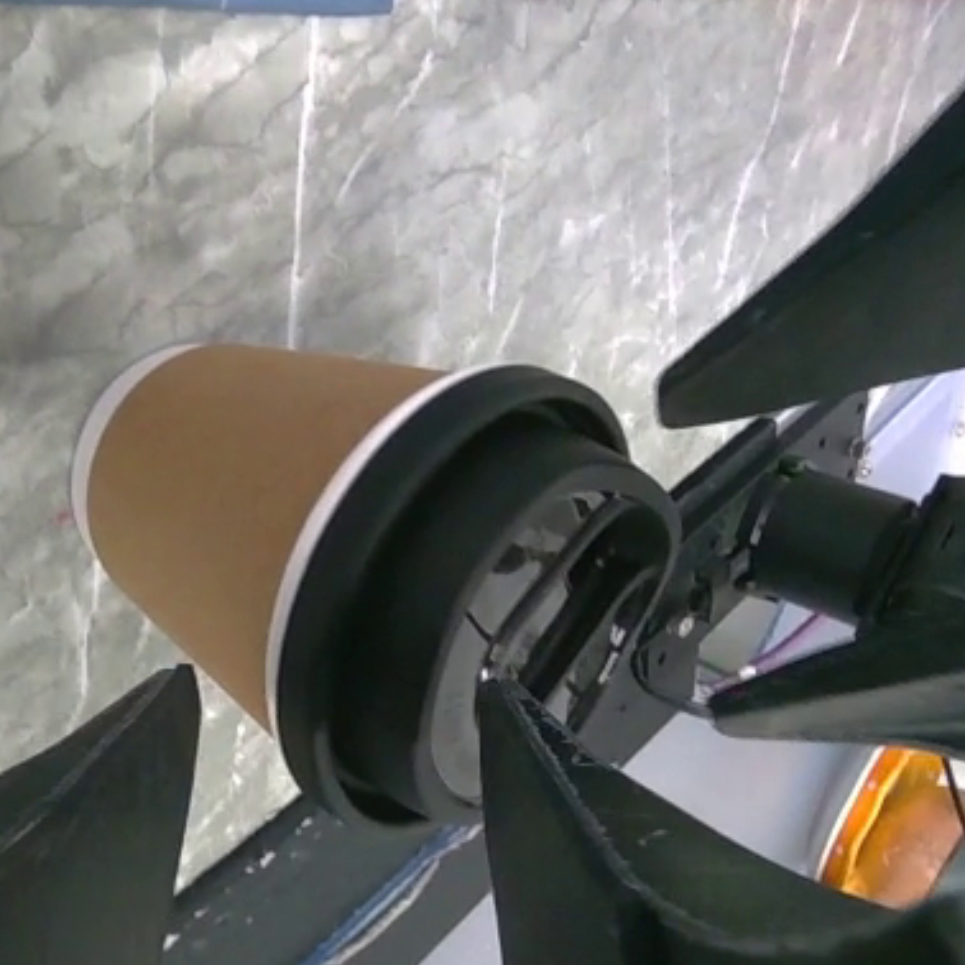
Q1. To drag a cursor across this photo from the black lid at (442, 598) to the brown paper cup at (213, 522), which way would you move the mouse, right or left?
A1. left

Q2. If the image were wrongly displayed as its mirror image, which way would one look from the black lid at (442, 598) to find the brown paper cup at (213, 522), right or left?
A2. right

